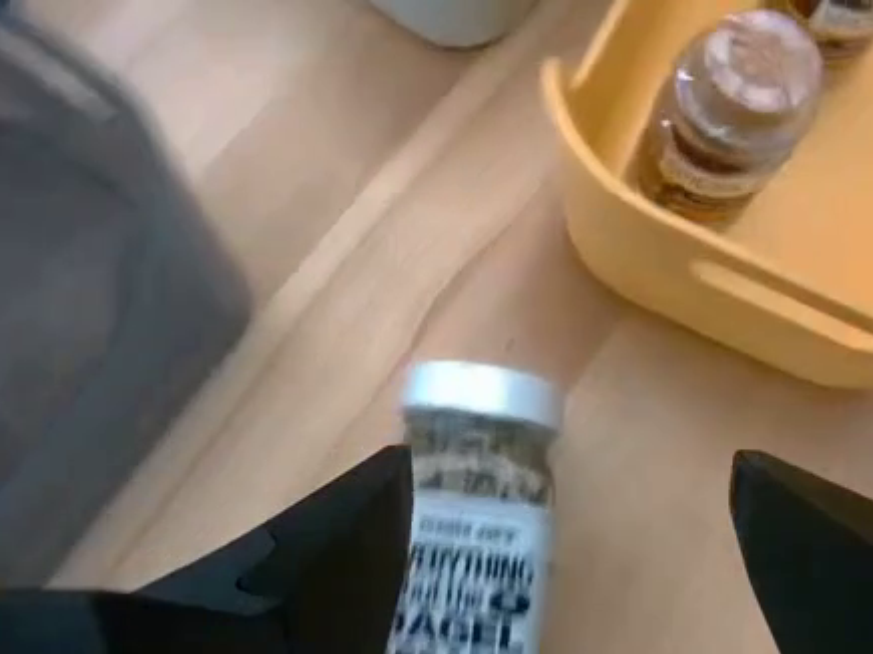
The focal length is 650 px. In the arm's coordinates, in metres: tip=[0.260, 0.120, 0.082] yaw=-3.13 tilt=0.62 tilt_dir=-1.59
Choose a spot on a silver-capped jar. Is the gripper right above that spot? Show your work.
Silver-capped jar: at (472, 540)
Going straight down, the gripper lands at: (539, 498)
Error right in the image ≈ -0.015 m
Error up in the image ≈ -0.009 m
Image right, in the arm's axes = (cos(yaw), sin(yaw)) = (cos(-3.13), sin(-3.13)) = (-1.000, -0.012)
Image up, in the arm's axes = (-sin(yaw), cos(yaw)) = (0.012, -1.000)
Move = error right × image right + error up × image up = -0.015 × (-1.000, -0.012) + (-0.009) × (0.012, -1.000) = (0.015, 0.009) m
New position = tip + move = (0.260, 0.120) + (0.015, 0.009) = (0.275, 0.129) m
Distance to move = √(0.015² + 0.009²) = 0.017 m
Lined up (within 0.02 m)? 0.017 < 0.02, so yes
